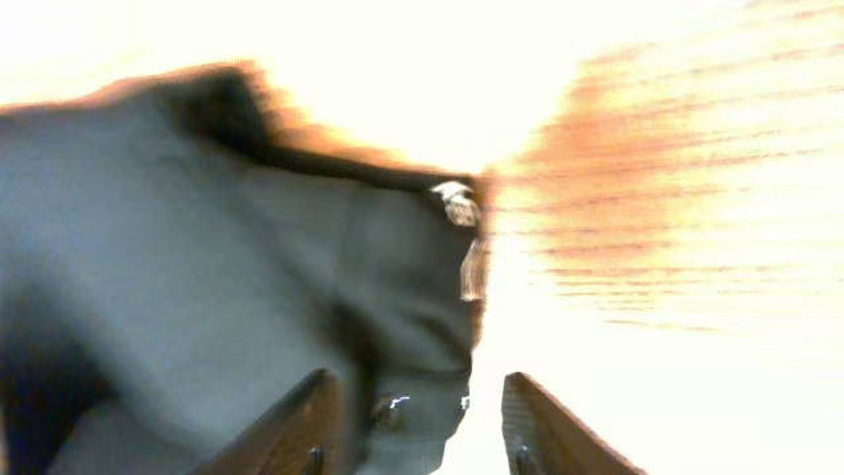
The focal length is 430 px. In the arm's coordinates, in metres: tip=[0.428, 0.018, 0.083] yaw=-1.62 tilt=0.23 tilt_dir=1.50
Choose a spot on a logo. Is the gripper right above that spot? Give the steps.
Logo: at (458, 202)
Going straight down, the gripper lands at: (467, 239)
Error right in the picture ≈ -0.005 m
Error up in the picture ≈ 0.014 m
Picture right, in the arm's axes = (cos(yaw), sin(yaw)) = (cos(-1.62), sin(-1.62)) = (-0.049, -0.999)
Picture up, in the arm's axes = (-sin(yaw), cos(yaw)) = (0.999, -0.049)
Move = error right × picture right + error up × picture up = -0.005 × (-0.049, -0.999) + 0.014 × (0.999, -0.049) = (0.014, 0.004) m
Target = tip + move = (0.428, 0.018) + (0.014, 0.004) = (0.442, 0.022) m
Distance to move = √(0.014² + 0.004²) = 0.015 m
Lined up (within 0.02 m)? 0.015 < 0.02, so yes
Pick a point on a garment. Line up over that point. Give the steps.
Garment: at (226, 265)
Going straight down, the gripper lands at: (467, 239)
Error right in the picture ≈ -0.088 m
Error up in the picture ≈ -0.006 m
Picture right, in the arm's axes = (cos(yaw), sin(yaw)) = (cos(-1.62), sin(-1.62)) = (-0.049, -0.999)
Picture up, in the arm's axes = (-sin(yaw), cos(yaw)) = (0.999, -0.049)
Move = error right × picture right + error up × picture up = -0.088 × (-0.049, -0.999) + (-0.006) × (0.999, -0.049) = (-0.002, 0.088) m
Target = tip + move = (0.428, 0.018) + (-0.002, 0.088) = (0.426, 0.106) m
Distance to move = √((-0.002)² + 0.088²) = 0.088 m
Lined up already (within 0.02 m)? 0.088 ≥ 0.02, so no
